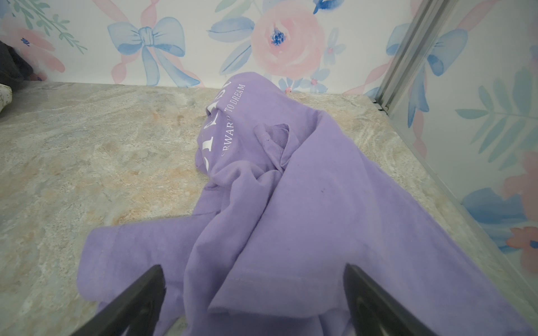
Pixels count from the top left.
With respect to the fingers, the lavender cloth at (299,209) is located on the right.
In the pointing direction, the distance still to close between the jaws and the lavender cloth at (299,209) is 6.0 cm.
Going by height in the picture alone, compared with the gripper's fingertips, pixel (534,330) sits lower.
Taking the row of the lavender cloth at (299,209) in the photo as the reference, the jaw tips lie below it.
